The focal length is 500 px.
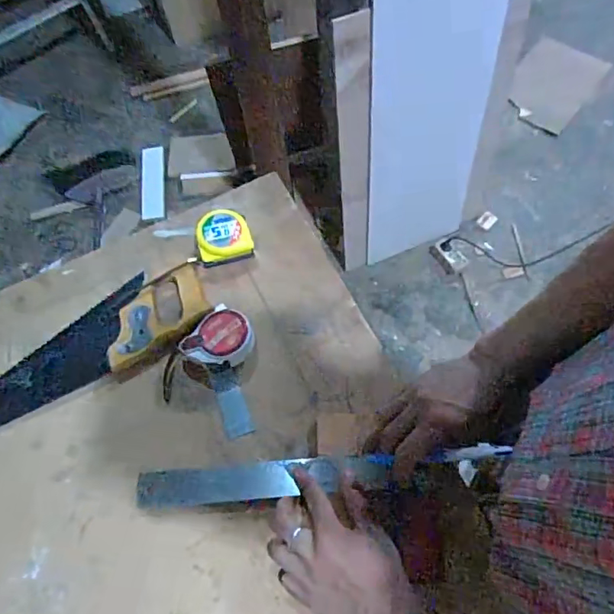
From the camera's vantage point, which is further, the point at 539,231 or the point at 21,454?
the point at 539,231

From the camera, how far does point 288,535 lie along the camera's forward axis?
471mm

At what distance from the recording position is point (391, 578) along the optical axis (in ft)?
1.436

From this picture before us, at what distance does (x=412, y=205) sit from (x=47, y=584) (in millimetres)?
1251

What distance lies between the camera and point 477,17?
1.046 meters

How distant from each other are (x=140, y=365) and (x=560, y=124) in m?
1.857

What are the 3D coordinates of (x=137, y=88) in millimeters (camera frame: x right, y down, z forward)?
(-650, -837, 1936)

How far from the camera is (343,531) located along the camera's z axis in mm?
473

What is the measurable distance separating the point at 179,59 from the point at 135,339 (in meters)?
1.918

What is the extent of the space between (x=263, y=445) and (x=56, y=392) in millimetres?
255

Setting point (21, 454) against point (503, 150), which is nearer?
point (21, 454)

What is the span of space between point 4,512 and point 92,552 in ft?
0.377

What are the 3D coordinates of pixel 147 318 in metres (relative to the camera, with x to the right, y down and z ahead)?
(-0.190, 0.013, 0.602)

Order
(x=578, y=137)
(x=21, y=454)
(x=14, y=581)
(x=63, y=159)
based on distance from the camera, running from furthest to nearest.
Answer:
(x=63, y=159) → (x=578, y=137) → (x=21, y=454) → (x=14, y=581)

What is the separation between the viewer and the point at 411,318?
57.90 inches

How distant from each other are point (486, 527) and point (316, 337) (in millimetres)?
290

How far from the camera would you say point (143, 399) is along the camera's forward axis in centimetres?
58.0

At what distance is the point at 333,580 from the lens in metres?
0.448

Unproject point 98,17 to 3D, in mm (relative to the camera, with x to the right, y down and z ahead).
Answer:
(-768, -1069, 1860)

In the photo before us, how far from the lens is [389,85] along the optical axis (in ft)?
3.907

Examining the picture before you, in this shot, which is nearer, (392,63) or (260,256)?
(260,256)

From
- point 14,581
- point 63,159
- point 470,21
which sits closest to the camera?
point 14,581

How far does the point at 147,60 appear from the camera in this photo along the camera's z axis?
6.946ft
